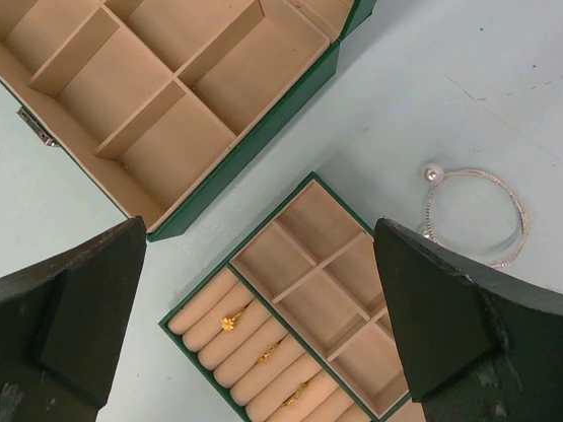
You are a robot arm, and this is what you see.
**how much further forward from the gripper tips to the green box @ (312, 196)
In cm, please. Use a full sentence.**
To be level with the green box @ (312, 196), the gripper must still advance 9.3 centimetres.

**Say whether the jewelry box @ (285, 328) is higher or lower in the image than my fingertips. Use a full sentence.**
The jewelry box @ (285, 328) is lower in the image.

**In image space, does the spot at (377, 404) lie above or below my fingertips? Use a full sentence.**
The spot at (377, 404) appears below the fingertips in the frame.

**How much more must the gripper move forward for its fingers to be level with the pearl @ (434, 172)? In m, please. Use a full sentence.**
Looking down the gripper's axis, the fingertips are behind the pearl @ (434, 172) by 0.100 metres.

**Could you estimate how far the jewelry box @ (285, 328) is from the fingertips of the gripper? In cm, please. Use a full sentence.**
The separation between the fingertips and the jewelry box @ (285, 328) measures 15.3 centimetres.

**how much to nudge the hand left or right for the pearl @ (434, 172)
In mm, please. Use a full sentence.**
In the left-right direction, the pearl @ (434, 172) is displaced from the claw by 123 millimetres to the right.

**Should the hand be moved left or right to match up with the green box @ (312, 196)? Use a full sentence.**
The lateral correction needed for the green box @ (312, 196) is to the right.

